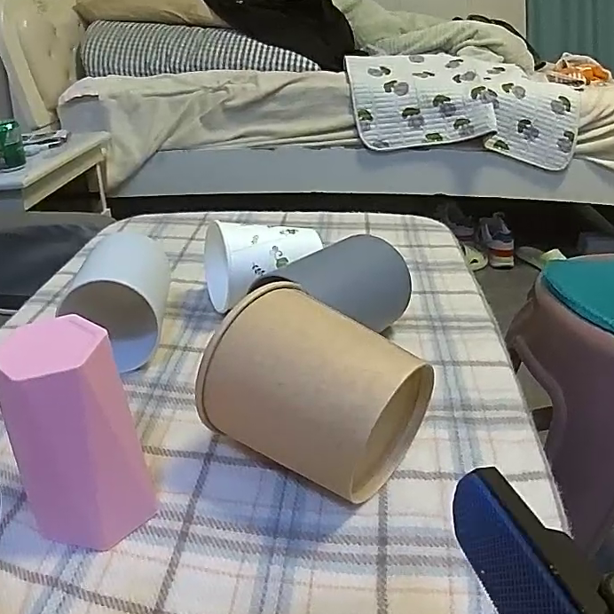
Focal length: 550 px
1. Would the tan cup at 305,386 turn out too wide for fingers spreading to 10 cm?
nope
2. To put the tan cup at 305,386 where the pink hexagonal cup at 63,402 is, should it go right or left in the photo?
left
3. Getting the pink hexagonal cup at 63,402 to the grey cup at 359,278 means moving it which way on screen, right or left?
right
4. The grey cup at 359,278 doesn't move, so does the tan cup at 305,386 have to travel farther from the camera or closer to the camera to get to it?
farther
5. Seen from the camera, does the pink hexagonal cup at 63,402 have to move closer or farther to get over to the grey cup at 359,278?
farther
